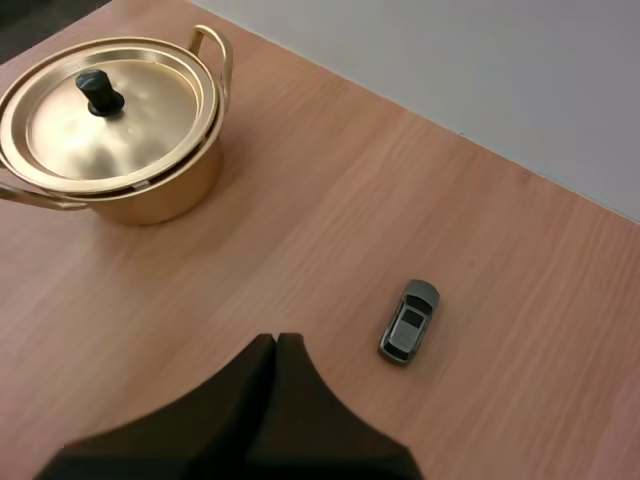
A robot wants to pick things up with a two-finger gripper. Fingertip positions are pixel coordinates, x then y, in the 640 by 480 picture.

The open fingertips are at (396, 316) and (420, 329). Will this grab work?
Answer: No

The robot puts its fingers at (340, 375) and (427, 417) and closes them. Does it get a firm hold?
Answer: No

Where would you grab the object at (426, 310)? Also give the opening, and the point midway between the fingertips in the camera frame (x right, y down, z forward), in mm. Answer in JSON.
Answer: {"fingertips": [[379, 308], [438, 338]], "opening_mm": 48, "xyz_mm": [65, 59, 290]}

